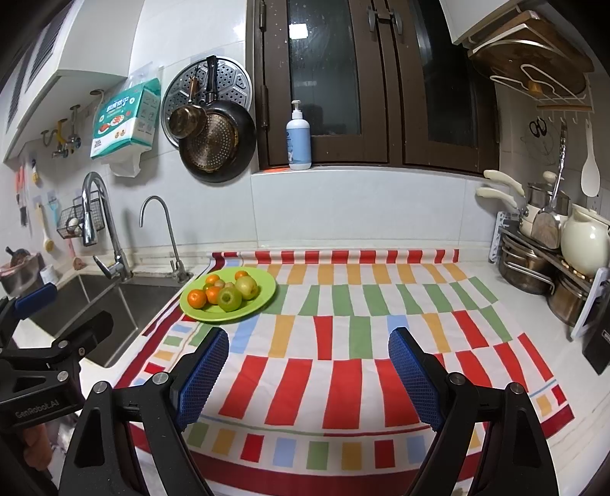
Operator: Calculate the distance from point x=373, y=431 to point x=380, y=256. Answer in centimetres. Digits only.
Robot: 46.6
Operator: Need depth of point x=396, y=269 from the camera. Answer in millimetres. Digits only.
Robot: 585
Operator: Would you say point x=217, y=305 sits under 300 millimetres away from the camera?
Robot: No.
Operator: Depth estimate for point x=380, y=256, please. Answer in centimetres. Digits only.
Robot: 61.3
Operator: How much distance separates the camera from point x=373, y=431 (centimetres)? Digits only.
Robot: 20.6
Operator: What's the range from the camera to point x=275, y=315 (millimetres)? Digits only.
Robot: 437
